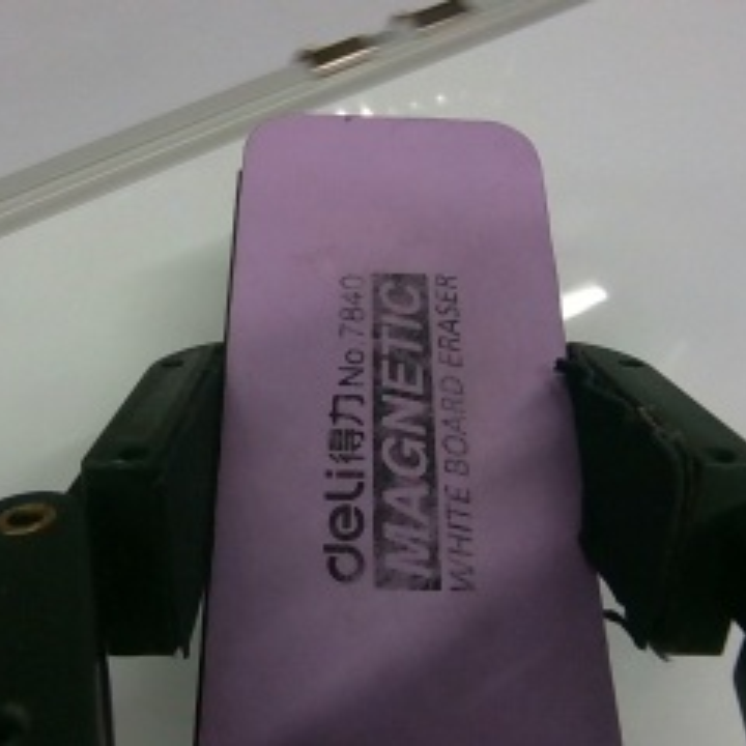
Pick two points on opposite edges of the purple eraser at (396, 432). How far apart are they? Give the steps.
True size ≈ 4.4 cm
Edges: (225, 432), (573, 432)
Size in the image = 573 − 225 = 348 px
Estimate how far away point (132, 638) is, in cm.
7.3
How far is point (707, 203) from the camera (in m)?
0.168
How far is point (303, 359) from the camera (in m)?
0.088
